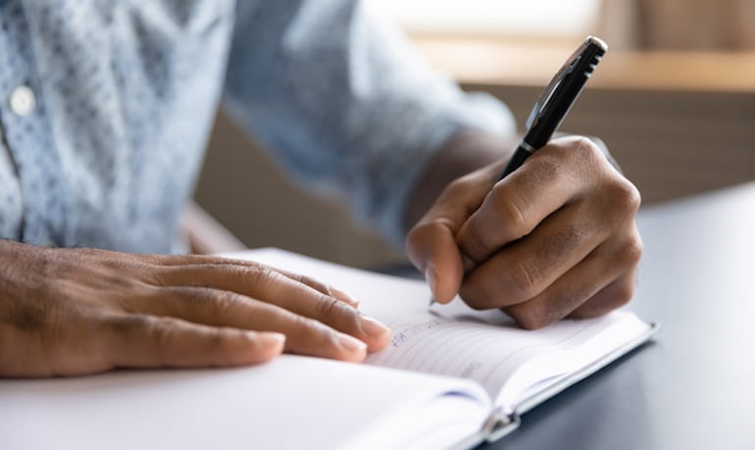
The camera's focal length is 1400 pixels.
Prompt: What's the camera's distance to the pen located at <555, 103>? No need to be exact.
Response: 57 centimetres

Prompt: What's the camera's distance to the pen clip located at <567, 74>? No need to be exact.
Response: 57 centimetres

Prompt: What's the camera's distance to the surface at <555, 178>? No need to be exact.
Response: 56 centimetres

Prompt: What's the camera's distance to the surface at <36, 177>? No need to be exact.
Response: 74 centimetres

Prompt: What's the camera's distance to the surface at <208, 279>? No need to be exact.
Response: 53 centimetres

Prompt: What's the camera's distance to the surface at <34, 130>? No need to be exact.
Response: 74 centimetres

